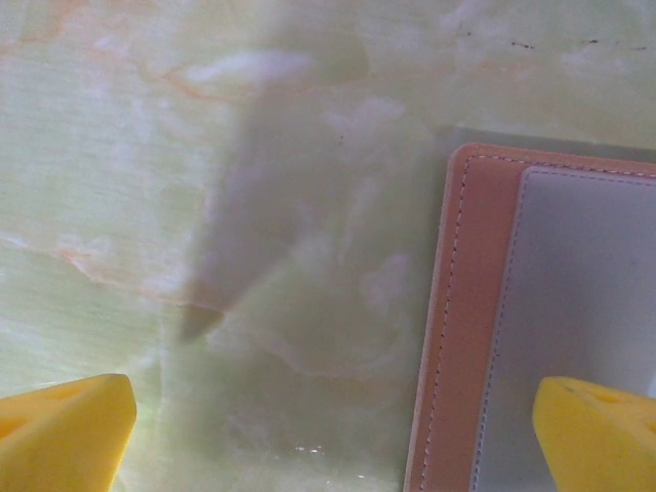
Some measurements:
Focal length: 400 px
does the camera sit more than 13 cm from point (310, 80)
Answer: no
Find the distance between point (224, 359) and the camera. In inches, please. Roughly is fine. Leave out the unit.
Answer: 4
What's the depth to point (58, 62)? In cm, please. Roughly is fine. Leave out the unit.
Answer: 10
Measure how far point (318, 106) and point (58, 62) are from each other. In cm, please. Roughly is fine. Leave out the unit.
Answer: 7
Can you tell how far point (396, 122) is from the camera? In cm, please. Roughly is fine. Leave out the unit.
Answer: 10
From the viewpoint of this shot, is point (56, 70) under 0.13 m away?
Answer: yes
